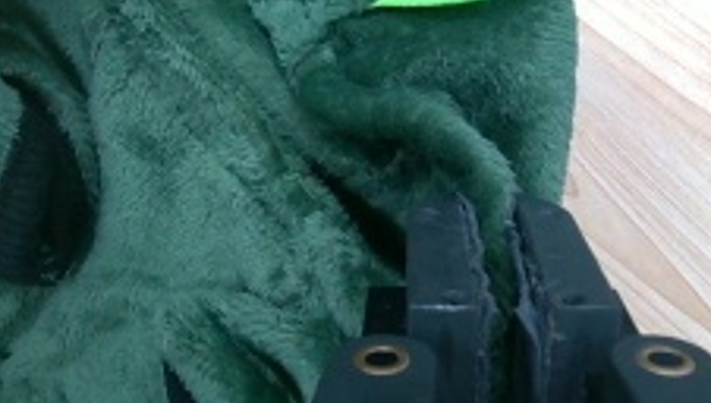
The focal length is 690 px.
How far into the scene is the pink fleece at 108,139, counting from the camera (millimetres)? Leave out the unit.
Not found.
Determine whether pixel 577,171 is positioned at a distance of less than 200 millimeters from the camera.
No.
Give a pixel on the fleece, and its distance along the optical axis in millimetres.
231,221, 123 millimeters
